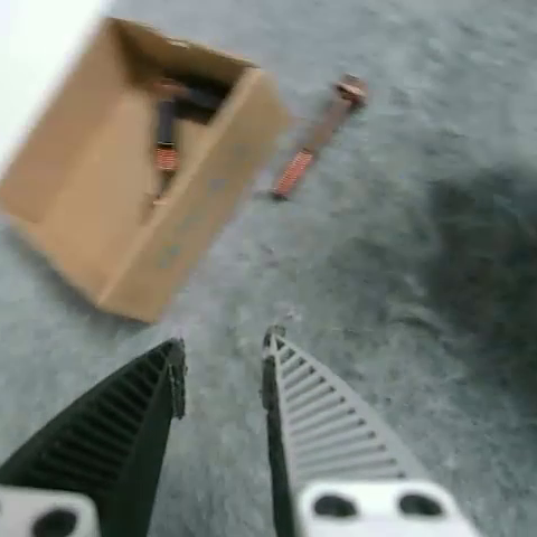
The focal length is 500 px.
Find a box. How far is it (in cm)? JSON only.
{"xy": [130, 224], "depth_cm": 35.3}
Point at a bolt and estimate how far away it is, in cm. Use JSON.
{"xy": [317, 137], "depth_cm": 29.5}
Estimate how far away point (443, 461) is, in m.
0.216
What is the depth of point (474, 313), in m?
0.226
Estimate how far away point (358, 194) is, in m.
0.272
